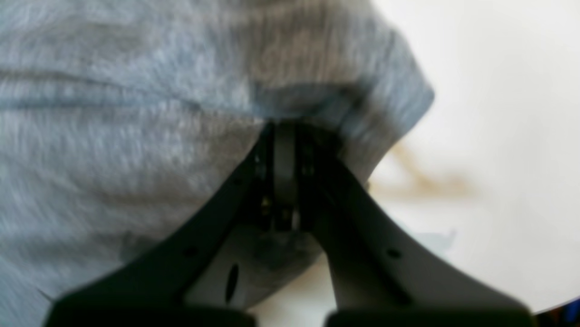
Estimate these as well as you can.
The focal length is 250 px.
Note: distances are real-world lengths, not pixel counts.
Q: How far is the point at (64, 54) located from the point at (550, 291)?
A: 31.0 centimetres
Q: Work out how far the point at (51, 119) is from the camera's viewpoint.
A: 10.4 centimetres
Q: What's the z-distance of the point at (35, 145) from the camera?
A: 10.7 centimetres
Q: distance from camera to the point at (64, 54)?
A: 9.7 centimetres
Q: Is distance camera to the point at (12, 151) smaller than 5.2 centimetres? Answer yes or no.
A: No
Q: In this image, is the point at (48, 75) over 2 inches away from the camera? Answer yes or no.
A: Yes
